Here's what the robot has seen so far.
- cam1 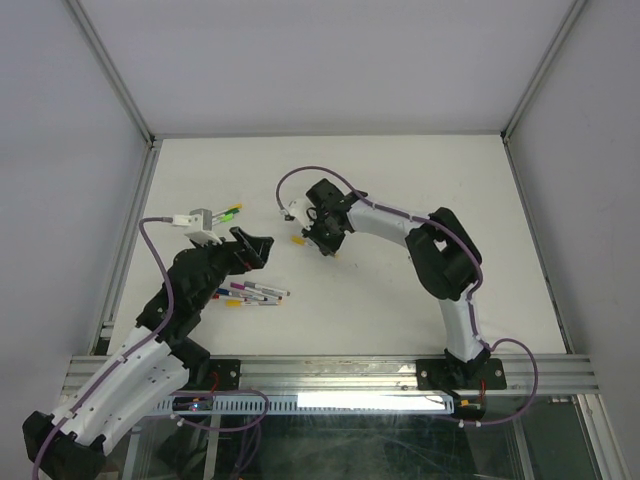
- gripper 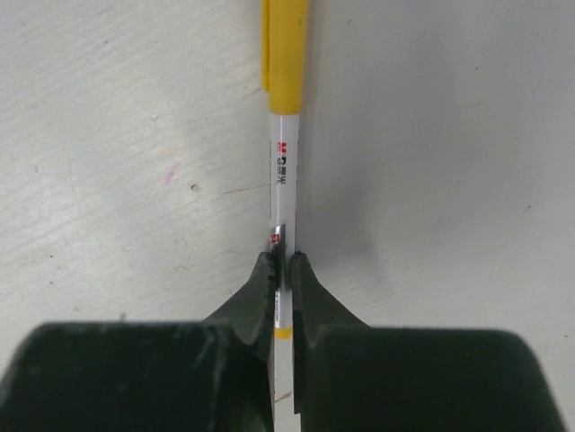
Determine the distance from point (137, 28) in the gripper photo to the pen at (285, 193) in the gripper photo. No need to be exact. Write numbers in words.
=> Seventy-four millimetres
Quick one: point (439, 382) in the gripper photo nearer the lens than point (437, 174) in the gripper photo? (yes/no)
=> Yes
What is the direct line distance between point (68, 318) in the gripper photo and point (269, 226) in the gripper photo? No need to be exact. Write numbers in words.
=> One hundred twelve millimetres
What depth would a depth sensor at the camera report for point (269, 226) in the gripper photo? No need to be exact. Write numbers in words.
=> One hundred forty-four millimetres
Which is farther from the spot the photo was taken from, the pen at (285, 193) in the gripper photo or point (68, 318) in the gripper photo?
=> Point (68, 318) in the gripper photo
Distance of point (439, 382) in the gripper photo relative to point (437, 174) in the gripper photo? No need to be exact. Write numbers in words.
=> One hundred sixteen millimetres
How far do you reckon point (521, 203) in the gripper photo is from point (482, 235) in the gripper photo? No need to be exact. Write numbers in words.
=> Nineteen millimetres
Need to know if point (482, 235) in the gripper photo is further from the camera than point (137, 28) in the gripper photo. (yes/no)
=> Yes
